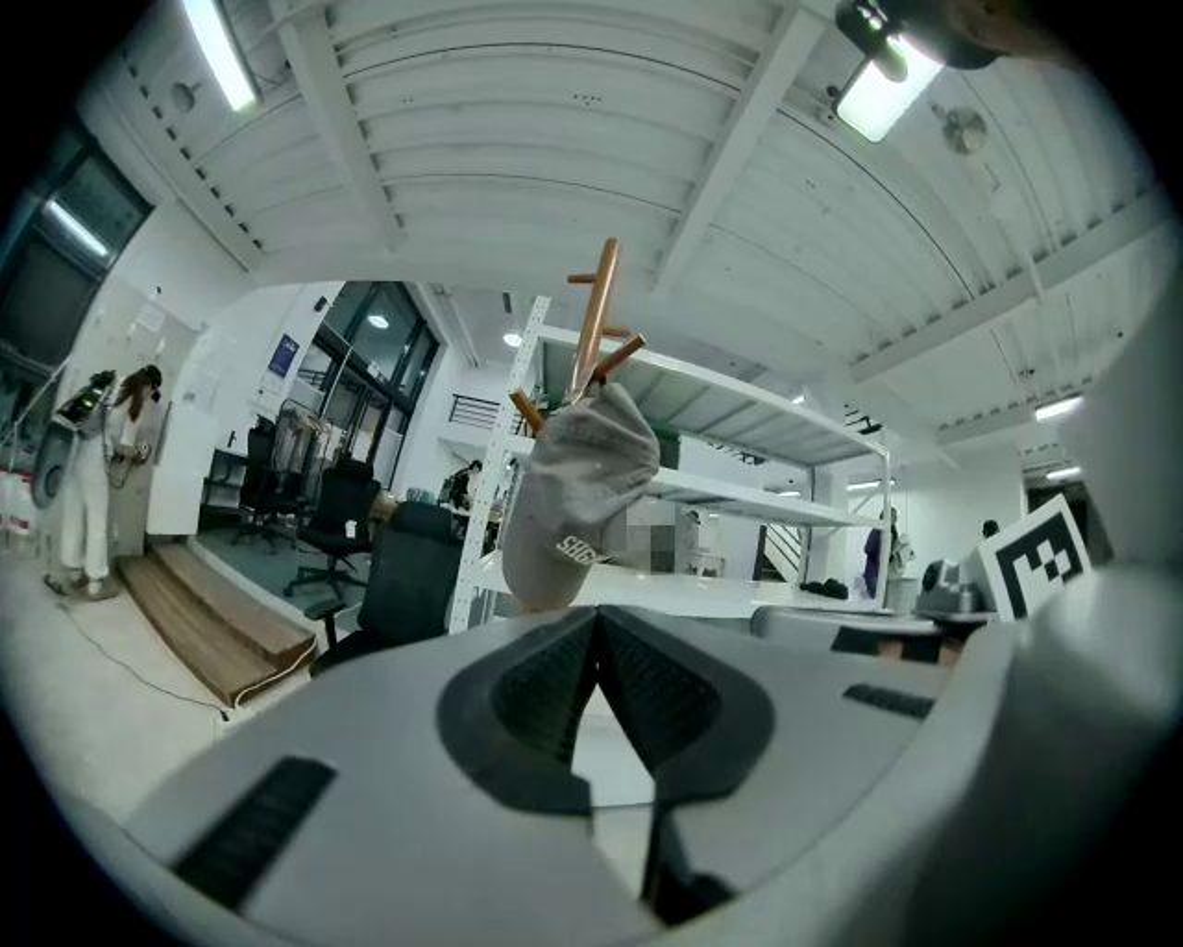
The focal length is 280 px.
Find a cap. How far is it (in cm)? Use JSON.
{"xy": [575, 494], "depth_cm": 25.0}
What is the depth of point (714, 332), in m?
1.679
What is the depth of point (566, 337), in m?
0.923
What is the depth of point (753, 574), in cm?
364.0
